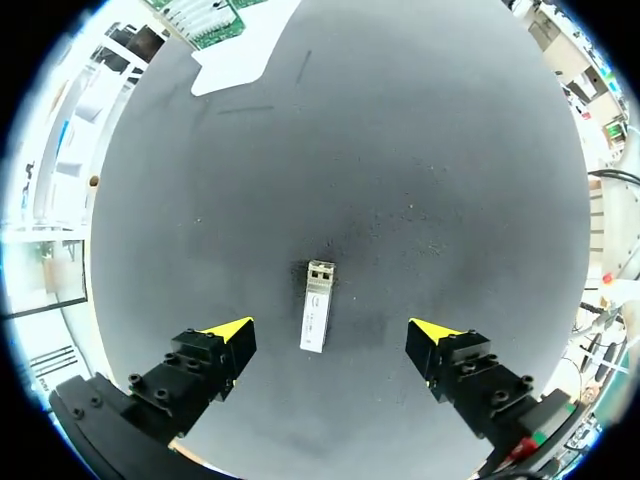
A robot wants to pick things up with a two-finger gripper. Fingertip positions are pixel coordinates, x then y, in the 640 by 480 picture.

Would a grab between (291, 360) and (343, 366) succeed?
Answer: No

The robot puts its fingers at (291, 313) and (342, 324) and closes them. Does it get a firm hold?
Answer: Yes

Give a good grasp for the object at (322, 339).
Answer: [[289, 302], [347, 313]]

